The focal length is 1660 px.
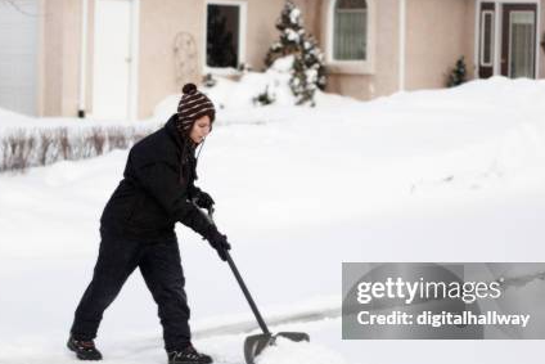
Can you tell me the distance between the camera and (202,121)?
9.64 m

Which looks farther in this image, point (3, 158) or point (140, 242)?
point (3, 158)

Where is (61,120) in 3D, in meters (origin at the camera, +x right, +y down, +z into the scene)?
(-3.30, -0.96, 25.90)

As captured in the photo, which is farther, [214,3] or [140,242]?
[214,3]

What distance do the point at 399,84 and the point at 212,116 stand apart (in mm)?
19558

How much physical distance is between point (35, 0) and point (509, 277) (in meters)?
16.1

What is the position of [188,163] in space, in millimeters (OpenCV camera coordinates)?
(-498, -106, 9816)

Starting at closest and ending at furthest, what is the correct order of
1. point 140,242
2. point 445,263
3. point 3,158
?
1. point 140,242
2. point 445,263
3. point 3,158

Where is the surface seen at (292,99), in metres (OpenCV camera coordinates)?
(0.34, -1.40, 28.25)

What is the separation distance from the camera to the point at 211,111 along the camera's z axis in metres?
9.66

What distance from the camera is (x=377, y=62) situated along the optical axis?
96.3 feet

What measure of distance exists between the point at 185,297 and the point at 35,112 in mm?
18037

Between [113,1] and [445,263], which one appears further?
[113,1]

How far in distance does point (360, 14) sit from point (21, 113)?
21.1 ft

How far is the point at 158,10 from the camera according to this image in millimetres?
28027

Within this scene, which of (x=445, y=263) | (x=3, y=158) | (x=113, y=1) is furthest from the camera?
(x=113, y=1)

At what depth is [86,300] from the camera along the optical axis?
9.96m

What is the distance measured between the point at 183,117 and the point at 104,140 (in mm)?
11312

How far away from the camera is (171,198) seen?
9.62 m

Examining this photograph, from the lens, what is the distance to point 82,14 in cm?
2696

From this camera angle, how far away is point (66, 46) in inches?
1059

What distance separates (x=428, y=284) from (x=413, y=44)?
1678 centimetres

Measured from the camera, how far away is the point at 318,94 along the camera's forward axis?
29270mm
